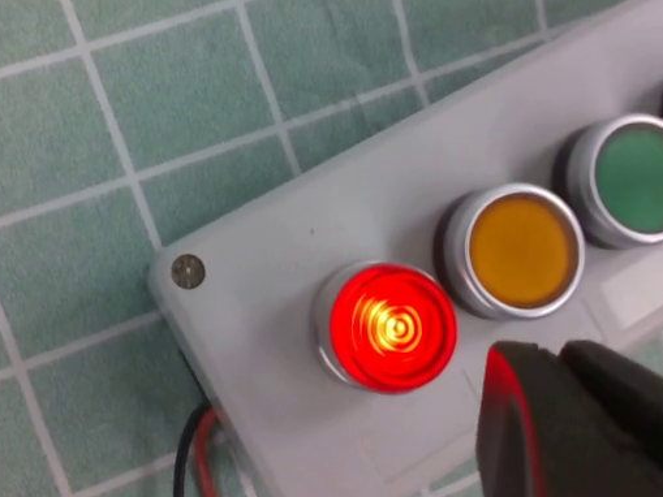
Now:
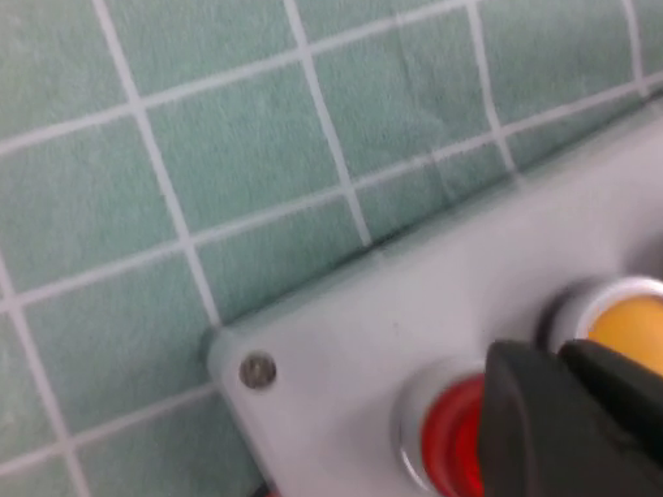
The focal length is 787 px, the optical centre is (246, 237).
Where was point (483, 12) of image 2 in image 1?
out of view
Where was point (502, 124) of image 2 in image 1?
[420, 70]
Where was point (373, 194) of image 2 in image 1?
[304, 134]
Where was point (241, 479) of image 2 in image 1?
[184, 399]
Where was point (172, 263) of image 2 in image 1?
[119, 198]
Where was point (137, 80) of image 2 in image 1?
[83, 24]
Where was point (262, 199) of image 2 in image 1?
[202, 138]
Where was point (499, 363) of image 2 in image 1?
on the gripper
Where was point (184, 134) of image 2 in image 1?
[127, 77]
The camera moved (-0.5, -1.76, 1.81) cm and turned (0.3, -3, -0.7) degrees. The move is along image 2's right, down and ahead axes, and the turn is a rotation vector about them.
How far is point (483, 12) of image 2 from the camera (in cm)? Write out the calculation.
In image 1: out of view, so can't triangulate
Depth ≈ 22.1 cm
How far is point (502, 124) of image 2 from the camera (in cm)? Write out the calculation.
In image 1: (420, 70)
Lens distortion: small
Without the rotation = (420, 70) rotated by (-0.3, 3, 0.7) degrees = (466, 75)
Parallax in y = 75 - 124 = -49 px
Pixels from centre = 75 - 237 = -162 px
Depth = (focal length · move down - pixels from centre · move ahead) / parallax = (787 · (-1.76) - (-162) · 1.81) / (-49) = (-1385.12 - (-293.22)) / (-49) = -1091.9 / (-49) = 22.3 cm
